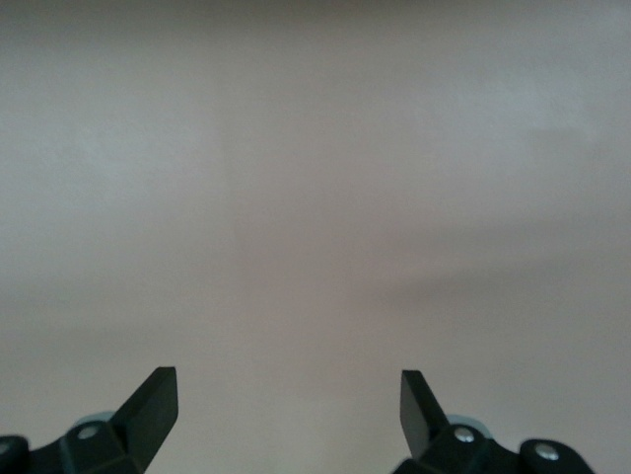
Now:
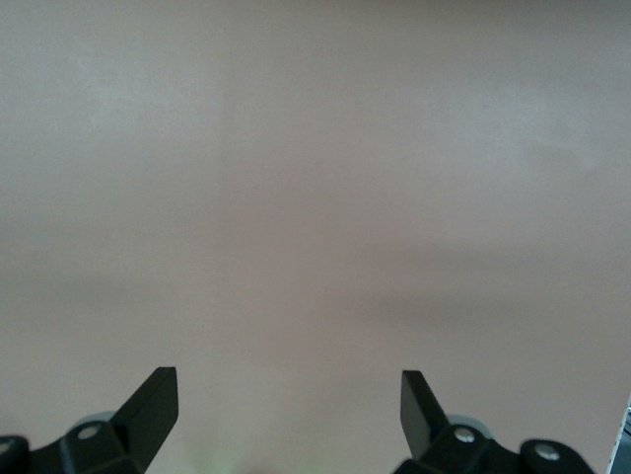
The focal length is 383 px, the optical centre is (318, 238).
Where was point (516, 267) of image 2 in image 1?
[540, 254]
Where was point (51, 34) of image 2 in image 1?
[56, 125]
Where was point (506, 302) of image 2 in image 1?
[537, 291]
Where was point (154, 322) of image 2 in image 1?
[195, 374]
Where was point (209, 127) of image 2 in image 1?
[213, 180]
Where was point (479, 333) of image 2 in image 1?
[517, 327]
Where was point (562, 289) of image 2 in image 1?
[593, 267]
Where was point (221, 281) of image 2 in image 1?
[252, 324]
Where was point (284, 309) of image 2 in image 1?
[318, 339]
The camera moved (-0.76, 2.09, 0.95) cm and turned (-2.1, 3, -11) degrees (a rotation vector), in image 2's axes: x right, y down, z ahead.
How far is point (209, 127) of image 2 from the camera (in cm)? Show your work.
In image 1: (213, 180)
Lens distortion: small
With the camera's turn undone = (213, 180) rotated by (2.1, -3, 11) degrees = (205, 143)
Disparity in y = 143 − 127 = 16 px
Pixels from centre = 143 − 238 = -95 px
Depth = (focal length × move down − pixels from centre × move ahead) / disparity = (383 × 2.09 − (-95) × 0.95) / 16 = (800.47 − (-90.25)) / 16 = 890.72 / 16 = 55.7 cm
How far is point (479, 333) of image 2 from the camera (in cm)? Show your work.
In image 1: (517, 327)
Lens distortion: small
With the camera's turn undone = (517, 327) rotated by (2.1, -3, 11) degrees = (472, 344)
Disparity in y = 344 − 333 = 11 px
Pixels from centre = 344 − 238 = 106 px
Depth = (focal length × move down − pixels from centre × move ahead) / disparity = (383 × 2.09 − 106 × 0.95) / 11 = (800.47 − 100.7) / 11 = 699.77 / 11 = 63.6 cm
